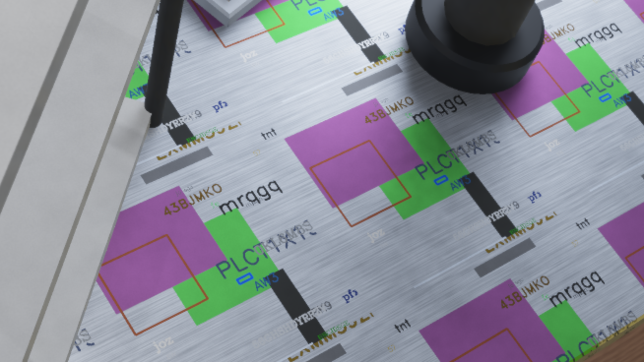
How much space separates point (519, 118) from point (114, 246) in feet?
1.007

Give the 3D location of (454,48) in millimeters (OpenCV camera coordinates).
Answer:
(93, -93, 835)

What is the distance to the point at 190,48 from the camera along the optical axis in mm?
830

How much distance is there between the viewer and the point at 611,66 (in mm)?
905

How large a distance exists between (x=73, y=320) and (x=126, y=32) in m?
0.192

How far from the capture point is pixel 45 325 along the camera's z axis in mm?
689

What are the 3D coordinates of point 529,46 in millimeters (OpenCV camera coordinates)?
(148, -96, 851)

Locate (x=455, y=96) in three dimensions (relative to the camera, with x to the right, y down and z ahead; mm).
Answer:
(96, -60, 858)

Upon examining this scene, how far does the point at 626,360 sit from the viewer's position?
5.820 ft

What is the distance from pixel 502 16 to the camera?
814 millimetres

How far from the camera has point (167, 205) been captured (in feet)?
2.507

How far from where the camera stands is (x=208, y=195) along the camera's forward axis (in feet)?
2.540

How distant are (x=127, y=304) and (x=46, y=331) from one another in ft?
0.181

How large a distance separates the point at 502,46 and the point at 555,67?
2.67 inches

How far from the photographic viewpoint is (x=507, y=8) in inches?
31.79

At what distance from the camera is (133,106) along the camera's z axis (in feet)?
2.548
